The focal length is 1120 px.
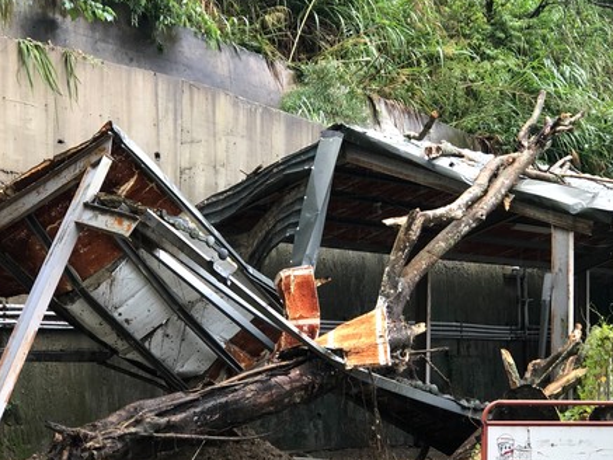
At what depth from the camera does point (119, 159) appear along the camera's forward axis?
969 cm

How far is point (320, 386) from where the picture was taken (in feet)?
33.5

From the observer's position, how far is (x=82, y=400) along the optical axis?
11614 millimetres

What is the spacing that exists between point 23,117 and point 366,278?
600 centimetres

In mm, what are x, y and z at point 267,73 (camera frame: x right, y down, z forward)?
(-579, -2310, 16535)

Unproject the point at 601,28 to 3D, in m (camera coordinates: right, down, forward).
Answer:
(6.50, -4.44, 24.56)

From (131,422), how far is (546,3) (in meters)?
15.8

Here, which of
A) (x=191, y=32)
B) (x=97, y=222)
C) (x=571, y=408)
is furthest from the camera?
(x=191, y=32)

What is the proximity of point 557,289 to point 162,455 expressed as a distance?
4471 mm

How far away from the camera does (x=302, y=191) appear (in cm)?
1245

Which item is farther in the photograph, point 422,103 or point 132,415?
point 422,103

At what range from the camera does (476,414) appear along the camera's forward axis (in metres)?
11.1

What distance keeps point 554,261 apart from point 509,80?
886cm

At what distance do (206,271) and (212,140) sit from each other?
3.83 m

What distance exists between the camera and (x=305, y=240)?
38.3ft

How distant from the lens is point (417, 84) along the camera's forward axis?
1890 cm

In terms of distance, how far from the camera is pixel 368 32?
61.5 ft

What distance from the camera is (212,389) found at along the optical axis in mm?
9816

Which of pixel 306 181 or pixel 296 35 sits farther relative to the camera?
pixel 296 35

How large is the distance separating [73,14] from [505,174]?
5482 millimetres

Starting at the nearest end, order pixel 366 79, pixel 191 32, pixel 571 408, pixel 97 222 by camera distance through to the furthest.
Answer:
pixel 97 222 < pixel 571 408 < pixel 191 32 < pixel 366 79

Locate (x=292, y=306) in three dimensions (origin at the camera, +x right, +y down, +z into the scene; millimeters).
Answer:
(-130, 711, 10403)

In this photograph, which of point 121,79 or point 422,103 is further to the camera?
point 422,103
